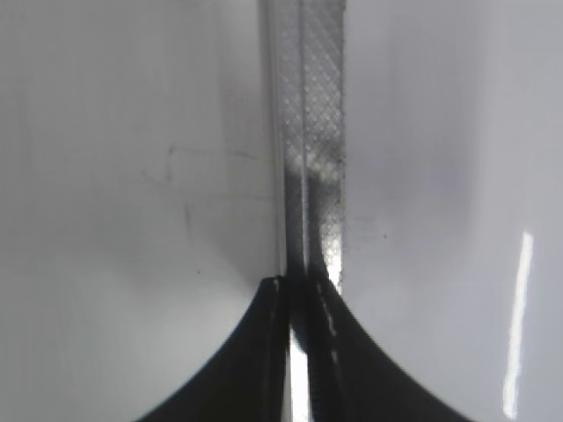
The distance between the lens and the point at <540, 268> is 131 mm.
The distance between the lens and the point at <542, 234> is 128 mm.
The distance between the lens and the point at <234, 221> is 120 mm.
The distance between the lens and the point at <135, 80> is 110 mm.
